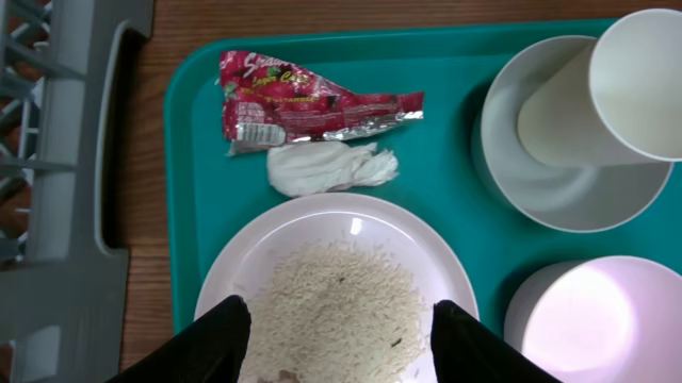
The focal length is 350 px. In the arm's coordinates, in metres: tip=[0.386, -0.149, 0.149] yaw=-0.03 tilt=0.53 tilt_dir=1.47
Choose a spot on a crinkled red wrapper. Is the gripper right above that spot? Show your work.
Crinkled red wrapper: at (309, 106)
Where the gripper would land: (331, 256)
Offset right in the picture ≈ -0.016 m
Offset up in the picture ≈ 0.097 m
Picture right, in the arm's axes = (cos(yaw), sin(yaw)) = (cos(-0.03), sin(-0.03)) = (1.000, -0.030)
Picture up, in the arm's axes = (-sin(yaw), cos(yaw)) = (0.030, 1.000)
Move = offset right · picture right + offset up · picture up = -0.016 · (1.000, -0.030) + 0.097 · (0.030, 1.000) = (-0.013, 0.097) m
Goal = tip + move = (0.386, -0.149) + (-0.013, 0.097) = (0.373, -0.052) m
Length of the move = √((-0.013)² + 0.097²) = 0.098 m
Lined up (within 0.02 m)? 0.098 ≥ 0.02, so no
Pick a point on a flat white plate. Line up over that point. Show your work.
Flat white plate: at (337, 216)
Where the gripper would land: (331, 256)
Offset right in the picture ≈ 0.003 m
Offset up in the picture ≈ 0.027 m
Picture right, in the arm's axes = (cos(yaw), sin(yaw)) = (cos(-0.03), sin(-0.03)) = (1.000, -0.030)
Picture up, in the arm's axes = (-sin(yaw), cos(yaw)) = (0.030, 1.000)
Move = offset right · picture right + offset up · picture up = 0.003 · (1.000, -0.030) + 0.027 · (0.030, 1.000) = (0.004, 0.027) m
Goal = tip + move = (0.386, -0.149) + (0.004, 0.027) = (0.390, -0.122) m
Length of the move = √(0.004² + 0.027²) = 0.027 m
Lined up before moving (within 0.02 m)? 0.027 ≥ 0.02, so no
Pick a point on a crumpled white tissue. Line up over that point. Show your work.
Crumpled white tissue: at (330, 168)
Where the gripper would land: (331, 256)
Offset right in the picture ≈ -0.002 m
Offset up in the picture ≈ 0.058 m
Picture right, in the arm's axes = (cos(yaw), sin(yaw)) = (cos(-0.03), sin(-0.03)) = (1.000, -0.030)
Picture up, in the arm's axes = (-sin(yaw), cos(yaw)) = (0.030, 1.000)
Move = offset right · picture right + offset up · picture up = -0.002 · (1.000, -0.030) + 0.058 · (0.030, 1.000) = (0.000, 0.058) m
Goal = tip + move = (0.386, -0.149) + (0.000, 0.058) = (0.386, -0.091) m
Length of the move = √(0.000² + 0.058²) = 0.058 m
Lined up before moving (within 0.02 m)? 0.058 ≥ 0.02, so no
